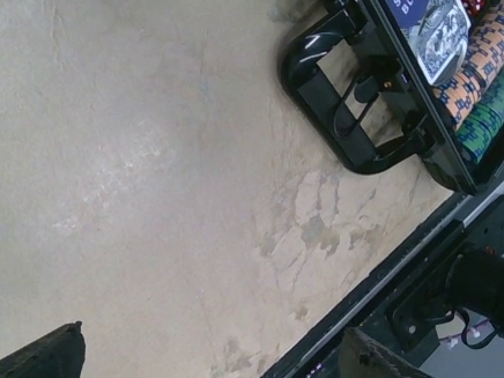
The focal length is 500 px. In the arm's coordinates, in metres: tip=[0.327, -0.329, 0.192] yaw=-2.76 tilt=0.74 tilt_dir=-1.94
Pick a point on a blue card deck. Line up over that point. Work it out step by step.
Blue card deck: at (427, 7)
Where the gripper would land: (60, 210)
Error right in the picture ≈ 0.255 m
Error up in the picture ≈ 0.126 m
Picture right, in the arm's axes = (cos(yaw), sin(yaw)) = (cos(-2.76), sin(-2.76)) = (-0.928, -0.372)
Picture up, in the arm's axes = (-sin(yaw), cos(yaw)) = (0.372, -0.928)
Move = error right × picture right + error up × picture up = 0.255 × (-0.928, -0.372) + 0.126 × (0.372, -0.928) = (-0.190, -0.212) m
Target = tip + move = (0.327, -0.329) + (-0.190, -0.212) = (0.137, -0.541) m
Length of the move = √((-0.190)² + (-0.212)²) = 0.285 m
Lined up before the move (within 0.02 m)? 0.285 ≥ 0.02, so no
